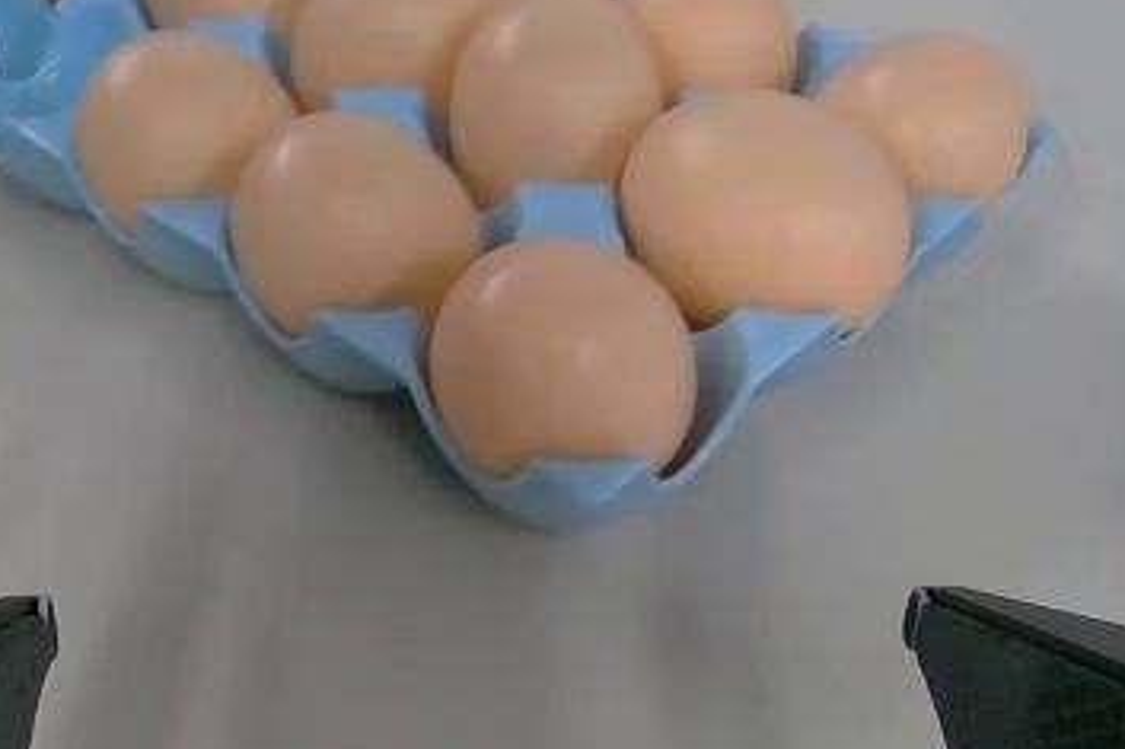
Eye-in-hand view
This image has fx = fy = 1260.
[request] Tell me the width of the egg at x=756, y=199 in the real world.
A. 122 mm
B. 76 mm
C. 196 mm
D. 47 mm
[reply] D. 47 mm
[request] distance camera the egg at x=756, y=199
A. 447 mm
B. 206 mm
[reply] B. 206 mm
